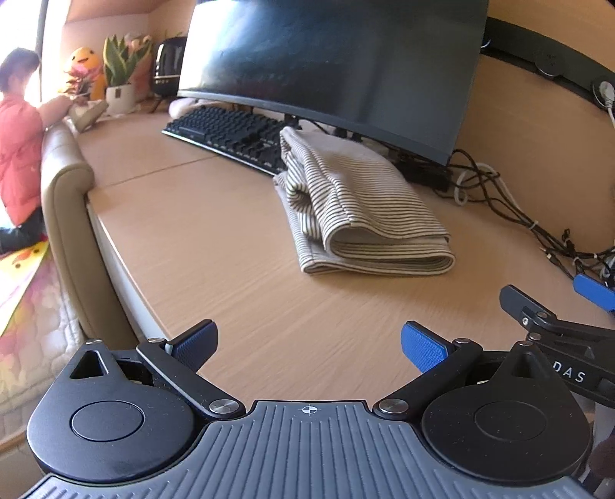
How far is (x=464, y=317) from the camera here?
0.236 metres

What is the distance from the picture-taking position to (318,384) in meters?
0.175

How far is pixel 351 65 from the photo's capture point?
0.366 metres

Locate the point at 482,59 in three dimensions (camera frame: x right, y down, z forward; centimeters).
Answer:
(33.2, -37.2, 37.5)

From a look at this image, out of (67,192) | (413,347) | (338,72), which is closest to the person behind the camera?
(413,347)

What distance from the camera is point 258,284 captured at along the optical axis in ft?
0.795

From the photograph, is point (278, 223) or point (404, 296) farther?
point (278, 223)

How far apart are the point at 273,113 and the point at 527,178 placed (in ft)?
1.792

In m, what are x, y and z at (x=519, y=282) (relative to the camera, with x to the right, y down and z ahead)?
(0.273, 0.037, 0.295)

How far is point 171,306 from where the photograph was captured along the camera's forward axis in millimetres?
205

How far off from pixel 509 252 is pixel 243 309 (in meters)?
0.380

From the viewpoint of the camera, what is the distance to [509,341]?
21.4 cm

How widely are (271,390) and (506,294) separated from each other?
17.0 centimetres

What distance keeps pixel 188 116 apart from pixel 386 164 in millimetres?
500

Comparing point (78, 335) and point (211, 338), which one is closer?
point (211, 338)

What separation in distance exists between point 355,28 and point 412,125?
18.6 cm

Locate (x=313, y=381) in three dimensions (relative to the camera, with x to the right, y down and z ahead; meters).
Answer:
(0.003, 0.084, 0.176)

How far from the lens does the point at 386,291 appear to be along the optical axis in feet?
0.828

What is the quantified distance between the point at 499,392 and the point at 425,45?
1.342 ft

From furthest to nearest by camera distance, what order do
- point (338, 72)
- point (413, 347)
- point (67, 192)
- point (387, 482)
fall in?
point (338, 72), point (67, 192), point (413, 347), point (387, 482)

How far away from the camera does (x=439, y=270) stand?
279 millimetres

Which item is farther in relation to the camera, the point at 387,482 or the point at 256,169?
the point at 256,169

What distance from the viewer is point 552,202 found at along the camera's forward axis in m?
0.393
